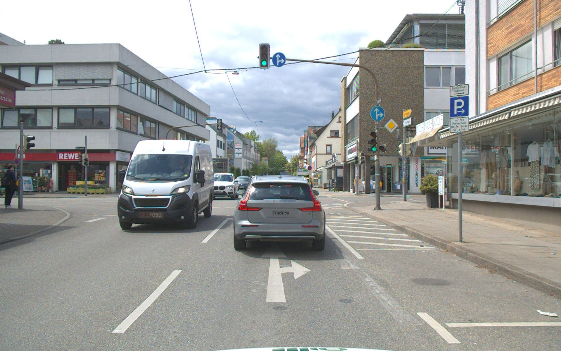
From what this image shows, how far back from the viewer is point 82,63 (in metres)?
41.1

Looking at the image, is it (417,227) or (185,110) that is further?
(185,110)

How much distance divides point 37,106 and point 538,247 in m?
42.2

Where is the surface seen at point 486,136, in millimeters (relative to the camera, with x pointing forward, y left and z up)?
(17132, -7298, 1242)

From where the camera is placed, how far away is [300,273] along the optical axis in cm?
736

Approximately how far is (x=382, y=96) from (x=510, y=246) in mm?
28745

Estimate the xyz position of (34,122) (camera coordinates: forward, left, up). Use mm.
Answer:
(46881, 24877, 4696)

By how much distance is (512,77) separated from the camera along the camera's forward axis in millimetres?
18423

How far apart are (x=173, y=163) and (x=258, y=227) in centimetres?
718

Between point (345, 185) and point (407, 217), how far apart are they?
114 ft

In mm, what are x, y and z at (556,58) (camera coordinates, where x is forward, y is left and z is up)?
(15493, -8907, 3572)

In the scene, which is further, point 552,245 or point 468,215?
point 468,215

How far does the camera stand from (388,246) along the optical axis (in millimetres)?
10302

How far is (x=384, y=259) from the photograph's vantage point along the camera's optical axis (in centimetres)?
876

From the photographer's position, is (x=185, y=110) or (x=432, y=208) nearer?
(x=432, y=208)

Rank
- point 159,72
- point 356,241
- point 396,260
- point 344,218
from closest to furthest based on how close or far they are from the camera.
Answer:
1. point 396,260
2. point 356,241
3. point 344,218
4. point 159,72

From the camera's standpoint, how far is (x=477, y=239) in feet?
33.7

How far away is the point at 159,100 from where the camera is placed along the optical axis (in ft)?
172

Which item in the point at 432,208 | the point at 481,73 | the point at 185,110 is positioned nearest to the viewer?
the point at 432,208

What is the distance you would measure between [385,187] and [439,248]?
2965 cm

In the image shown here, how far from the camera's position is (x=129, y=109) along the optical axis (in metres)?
42.8

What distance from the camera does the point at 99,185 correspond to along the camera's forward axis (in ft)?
133

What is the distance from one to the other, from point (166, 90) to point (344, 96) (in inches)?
798
